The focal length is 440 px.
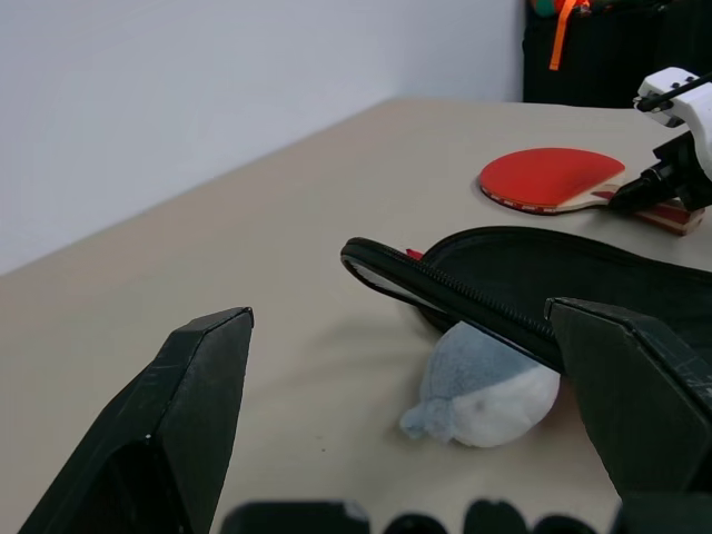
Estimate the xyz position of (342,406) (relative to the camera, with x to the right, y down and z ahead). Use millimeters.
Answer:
(-9, 80, 260)

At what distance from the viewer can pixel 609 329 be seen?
0.08 m

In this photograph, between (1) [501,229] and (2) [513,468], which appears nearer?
(2) [513,468]

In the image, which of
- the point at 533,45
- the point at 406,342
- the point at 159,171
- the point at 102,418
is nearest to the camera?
the point at 102,418

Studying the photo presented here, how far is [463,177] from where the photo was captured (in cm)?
52.3

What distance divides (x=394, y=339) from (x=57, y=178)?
1.545 feet

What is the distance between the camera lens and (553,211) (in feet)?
1.38

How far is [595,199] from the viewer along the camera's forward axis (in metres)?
0.42

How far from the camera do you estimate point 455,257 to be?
0.36 metres

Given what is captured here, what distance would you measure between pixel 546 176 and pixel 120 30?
522 mm

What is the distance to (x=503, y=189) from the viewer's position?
1.513ft

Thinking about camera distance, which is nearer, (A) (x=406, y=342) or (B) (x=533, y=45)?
(A) (x=406, y=342)

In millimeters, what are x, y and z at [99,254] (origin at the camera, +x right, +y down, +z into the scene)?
(-300, -20, 506)

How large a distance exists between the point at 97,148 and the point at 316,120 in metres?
0.36

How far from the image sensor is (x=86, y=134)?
0.53m

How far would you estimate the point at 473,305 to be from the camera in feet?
0.54

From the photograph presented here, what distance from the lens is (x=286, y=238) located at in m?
0.46

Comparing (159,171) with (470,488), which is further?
(159,171)

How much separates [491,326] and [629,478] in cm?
9.1

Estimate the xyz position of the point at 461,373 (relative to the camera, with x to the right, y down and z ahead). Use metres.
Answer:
(0.049, 0.048, 0.207)

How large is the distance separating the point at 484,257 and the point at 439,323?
8.8 cm

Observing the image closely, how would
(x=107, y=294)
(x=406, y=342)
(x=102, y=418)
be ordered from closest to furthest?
(x=102, y=418) < (x=406, y=342) < (x=107, y=294)

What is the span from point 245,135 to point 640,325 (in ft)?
2.25
